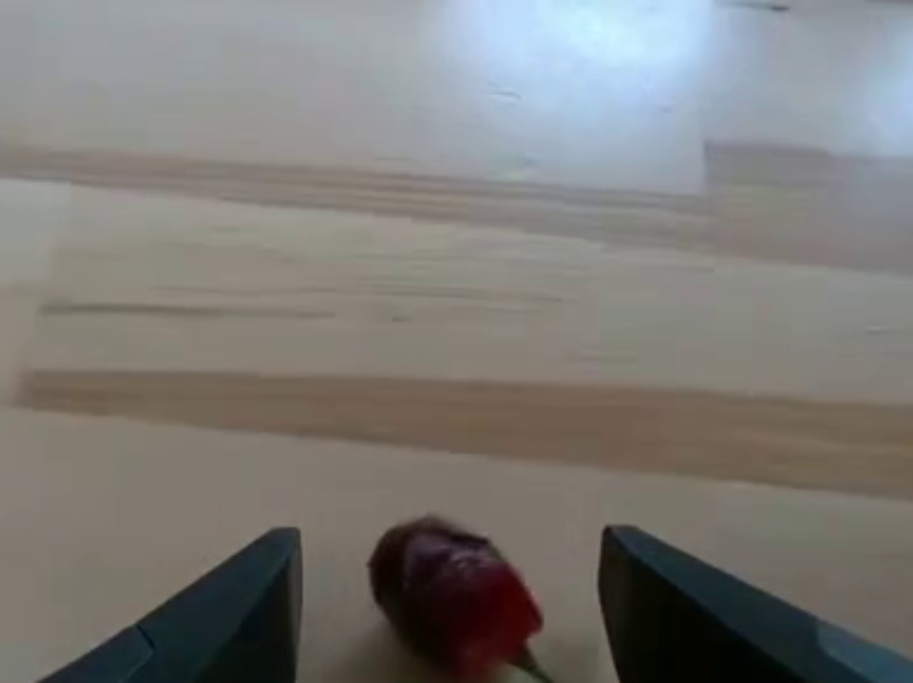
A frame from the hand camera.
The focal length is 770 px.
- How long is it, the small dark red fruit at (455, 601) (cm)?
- around 2.5 cm
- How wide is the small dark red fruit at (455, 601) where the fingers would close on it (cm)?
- Best guess: 1.7 cm.
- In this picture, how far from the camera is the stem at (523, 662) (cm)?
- Depth: 11.2 cm.
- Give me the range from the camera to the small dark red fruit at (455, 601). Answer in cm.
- Its depth is about 9.8 cm.
